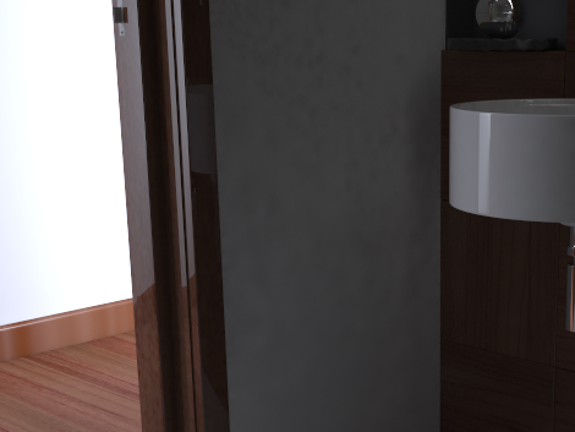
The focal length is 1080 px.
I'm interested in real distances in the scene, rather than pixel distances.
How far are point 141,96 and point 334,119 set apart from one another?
1.29 feet

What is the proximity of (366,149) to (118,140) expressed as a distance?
1.66 metres

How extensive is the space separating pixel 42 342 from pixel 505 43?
2017 mm

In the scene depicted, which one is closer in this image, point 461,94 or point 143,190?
point 143,190

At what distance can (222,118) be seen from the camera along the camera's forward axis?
76.2 inches

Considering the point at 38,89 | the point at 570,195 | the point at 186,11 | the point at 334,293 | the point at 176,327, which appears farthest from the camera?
the point at 38,89

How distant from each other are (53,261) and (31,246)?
92 mm

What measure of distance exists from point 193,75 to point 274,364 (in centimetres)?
57

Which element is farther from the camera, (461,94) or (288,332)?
(461,94)

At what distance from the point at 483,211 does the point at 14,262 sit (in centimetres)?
208

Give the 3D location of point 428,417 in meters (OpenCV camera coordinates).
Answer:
(0.32, 0.46, 2.41)

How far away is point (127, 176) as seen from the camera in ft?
6.57

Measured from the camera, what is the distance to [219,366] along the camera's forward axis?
199 centimetres

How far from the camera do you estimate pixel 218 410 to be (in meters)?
1.99

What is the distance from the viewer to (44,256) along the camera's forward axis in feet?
11.6

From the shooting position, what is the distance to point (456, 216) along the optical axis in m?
2.33

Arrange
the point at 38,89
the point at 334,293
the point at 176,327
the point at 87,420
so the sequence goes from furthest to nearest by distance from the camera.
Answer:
the point at 38,89
the point at 87,420
the point at 334,293
the point at 176,327

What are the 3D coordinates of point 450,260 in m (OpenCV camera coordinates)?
(0.36, 0.10, 2.36)

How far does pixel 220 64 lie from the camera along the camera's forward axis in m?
1.92

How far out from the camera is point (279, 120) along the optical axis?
2026 mm

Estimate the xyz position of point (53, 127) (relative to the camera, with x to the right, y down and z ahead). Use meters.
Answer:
(-0.72, -0.27, 3.52)

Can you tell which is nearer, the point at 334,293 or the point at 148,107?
the point at 148,107

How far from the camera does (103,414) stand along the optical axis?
9.62 ft
